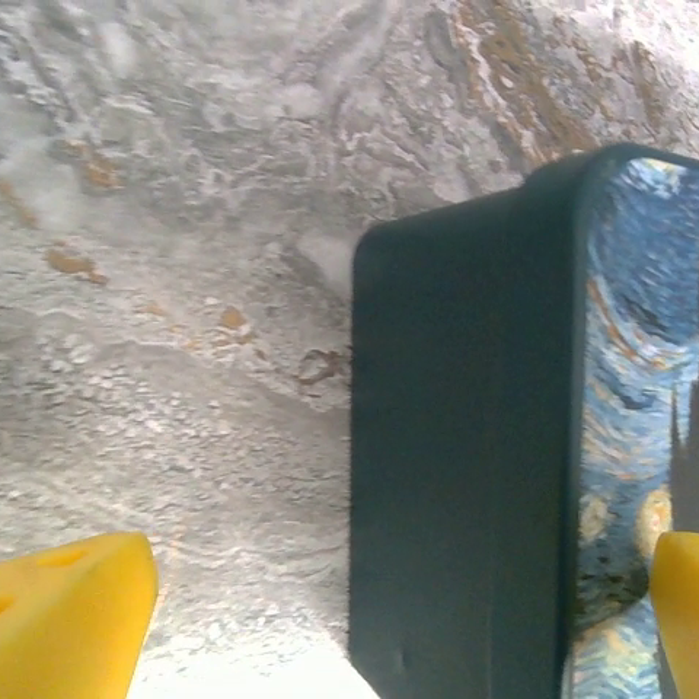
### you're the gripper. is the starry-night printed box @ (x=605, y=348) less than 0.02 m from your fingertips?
no

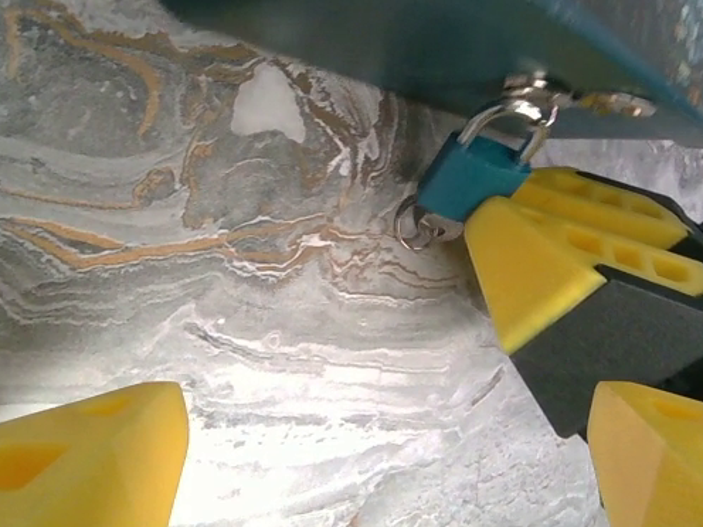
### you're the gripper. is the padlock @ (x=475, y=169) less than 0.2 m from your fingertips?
yes

